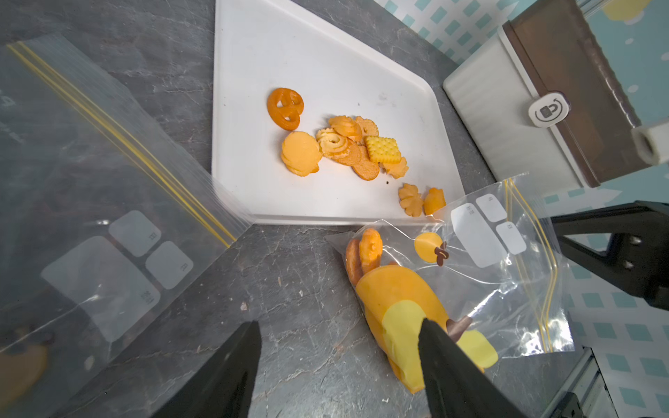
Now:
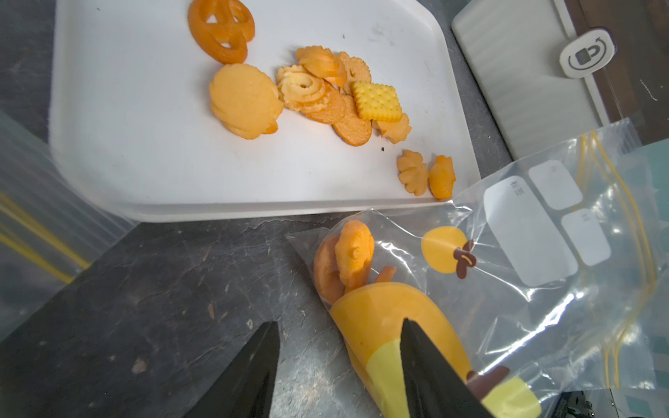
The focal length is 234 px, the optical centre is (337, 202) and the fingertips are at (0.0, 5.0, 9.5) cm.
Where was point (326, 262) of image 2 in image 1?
[353, 253]
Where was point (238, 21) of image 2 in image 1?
[294, 104]
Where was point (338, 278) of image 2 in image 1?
[360, 265]
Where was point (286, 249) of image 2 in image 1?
[322, 248]
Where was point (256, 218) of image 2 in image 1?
[305, 226]
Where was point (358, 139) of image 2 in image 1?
[369, 176]
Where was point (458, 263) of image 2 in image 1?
[437, 257]
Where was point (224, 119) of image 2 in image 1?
[289, 164]
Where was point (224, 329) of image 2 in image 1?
[286, 294]
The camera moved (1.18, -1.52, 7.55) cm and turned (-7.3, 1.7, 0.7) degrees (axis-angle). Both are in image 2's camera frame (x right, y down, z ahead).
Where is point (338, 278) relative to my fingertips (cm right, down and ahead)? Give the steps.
In image 1: (360, 265)
Lens distortion: small
Corrected for the turn = (360, 265) rotated by (7.3, -1.7, -0.7) degrees = (353, 234)
Parallax in y = 234 − 278 = -44 px
Pixels from centre = 234 − 202 = 32 px
Depth = (focal length × move down − pixels from centre × move ahead) / parallax = (234 × (-1.52) − 32 × 7.55) / (-44) = (-355.68 − 241.6) / (-44) = -597.28 / (-44) = 13.6 cm
Right of the camera ≈ 0.1 cm
Down from the camera ≈ 4.1 cm
From the fingertips = (right, down, depth) − fingertips = (0.1, 4.1, 13.6) − (0.0, 5.0, 9.5) = (0.1, -0.9, 4.1) cm
Between the fingers? no
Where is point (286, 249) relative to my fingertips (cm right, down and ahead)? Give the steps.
In image 1: (322, 248)
Lens distortion: small
Corrected for the turn = (322, 248) rotated by (7.3, -1.7, -0.7) degrees = (316, 218)
Parallax in y = 218 − 249 = -31 px
Pixels from centre = 218 − 202 = 16 px
Depth = (focal length × move down − pixels from centre × move ahead) / parallax = (234 × (-1.52) − 16 × 7.55) / (-31) = (-355.68 − 120.8) / (-31) = -476.48 / (-31) = 15.4 cm
Right of the camera ≈ -3.4 cm
Down from the camera ≈ 2.9 cm
From the fingertips = (right, down, depth) − fingertips = (-3.4, 2.9, 15.4) − (0.0, 5.0, 9.5) = (-3.4, -2.1, 5.9) cm
Between the fingers? no
